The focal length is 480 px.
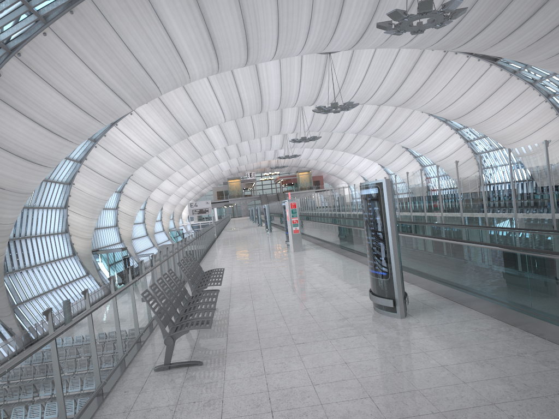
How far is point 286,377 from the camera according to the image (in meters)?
4.73

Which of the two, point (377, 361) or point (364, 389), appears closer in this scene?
point (364, 389)

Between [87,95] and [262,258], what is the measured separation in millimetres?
16546

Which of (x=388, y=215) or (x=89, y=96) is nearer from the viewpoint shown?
(x=388, y=215)

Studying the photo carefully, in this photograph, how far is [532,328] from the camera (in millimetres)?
5216

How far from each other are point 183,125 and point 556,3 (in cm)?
3095

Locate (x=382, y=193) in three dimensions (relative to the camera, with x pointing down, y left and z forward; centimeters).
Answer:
(-21, -138, 651)

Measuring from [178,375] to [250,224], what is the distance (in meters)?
49.4

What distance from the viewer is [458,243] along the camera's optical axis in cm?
693

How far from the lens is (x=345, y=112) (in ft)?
207

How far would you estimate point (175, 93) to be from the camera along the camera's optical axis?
136 feet

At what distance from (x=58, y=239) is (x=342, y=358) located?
42.1 metres

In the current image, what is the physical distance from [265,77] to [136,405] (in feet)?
134

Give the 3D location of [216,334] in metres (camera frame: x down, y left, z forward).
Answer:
(1.74, 0.87, 6.75)

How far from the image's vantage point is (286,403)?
4.12 meters

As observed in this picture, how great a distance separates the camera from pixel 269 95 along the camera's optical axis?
45774 mm

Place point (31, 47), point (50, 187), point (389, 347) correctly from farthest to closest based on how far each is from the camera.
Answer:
point (50, 187) > point (31, 47) > point (389, 347)

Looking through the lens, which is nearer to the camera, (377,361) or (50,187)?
(377,361)

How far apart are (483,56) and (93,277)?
4151 cm

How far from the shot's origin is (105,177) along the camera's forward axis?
45059 mm

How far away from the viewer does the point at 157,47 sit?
2608 centimetres

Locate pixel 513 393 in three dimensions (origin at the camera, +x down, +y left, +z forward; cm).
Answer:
(145, -185, 383)

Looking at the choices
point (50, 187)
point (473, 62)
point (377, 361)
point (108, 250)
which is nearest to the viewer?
point (377, 361)
